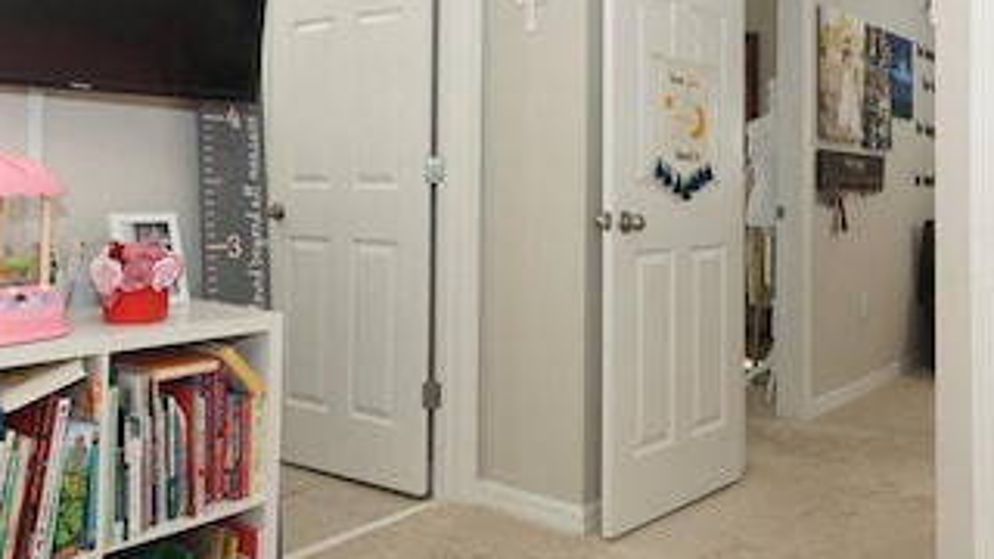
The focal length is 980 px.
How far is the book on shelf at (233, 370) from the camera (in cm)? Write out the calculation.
Endpoints: (213, 343), (264, 397)
Real size: about 16.0 cm
Apparent size = sqrt((264 - 213)^2 + (397 - 343)^2) = 74 px
Distance = focal length * real size / apparent size = 980 * 16.0 / 74 = 211.9 cm
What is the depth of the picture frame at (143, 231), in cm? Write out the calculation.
Endpoints: (176, 211), (176, 308)
Real size: about 22.4 cm
Apparent size = 308 - 211 = 97 px
Distance = focal length * real size / apparent size = 980 * 22.4 / 97 = 226.3 cm
